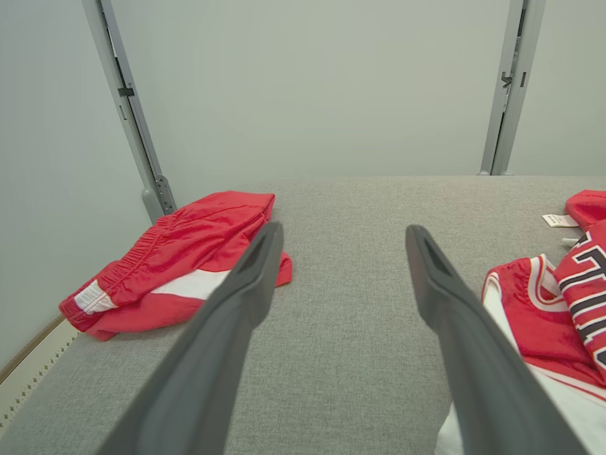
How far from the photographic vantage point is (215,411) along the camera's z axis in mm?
62

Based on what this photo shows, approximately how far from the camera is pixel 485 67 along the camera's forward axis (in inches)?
27.62

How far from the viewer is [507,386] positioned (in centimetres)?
5.4

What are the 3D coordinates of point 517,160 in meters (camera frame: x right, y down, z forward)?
(0.595, -0.187, 0.794)

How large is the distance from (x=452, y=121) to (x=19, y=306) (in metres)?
0.99

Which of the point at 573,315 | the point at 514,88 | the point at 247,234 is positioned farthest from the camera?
the point at 514,88

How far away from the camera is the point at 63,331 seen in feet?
1.97

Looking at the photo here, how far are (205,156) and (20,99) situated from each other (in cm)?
43.9

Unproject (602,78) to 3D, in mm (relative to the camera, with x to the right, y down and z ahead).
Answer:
(735, -367, 656)

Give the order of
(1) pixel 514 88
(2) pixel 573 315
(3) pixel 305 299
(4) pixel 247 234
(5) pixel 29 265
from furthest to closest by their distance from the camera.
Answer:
1. (1) pixel 514 88
2. (5) pixel 29 265
3. (4) pixel 247 234
4. (3) pixel 305 299
5. (2) pixel 573 315

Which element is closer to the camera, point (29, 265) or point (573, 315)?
point (573, 315)

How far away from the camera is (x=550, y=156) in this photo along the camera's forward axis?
77.1 centimetres

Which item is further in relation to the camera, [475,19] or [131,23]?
[131,23]

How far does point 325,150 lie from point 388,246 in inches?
23.19

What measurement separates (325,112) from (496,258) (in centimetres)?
63.8

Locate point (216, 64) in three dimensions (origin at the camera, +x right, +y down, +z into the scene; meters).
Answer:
(-0.221, -0.420, 0.799)

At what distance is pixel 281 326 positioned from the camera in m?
0.27

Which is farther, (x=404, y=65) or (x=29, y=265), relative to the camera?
(x=404, y=65)

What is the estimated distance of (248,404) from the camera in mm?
220

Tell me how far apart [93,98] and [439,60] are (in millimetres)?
798

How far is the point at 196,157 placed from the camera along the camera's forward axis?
37.07 inches

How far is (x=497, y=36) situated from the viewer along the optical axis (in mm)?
665

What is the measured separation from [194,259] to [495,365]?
0.927 feet
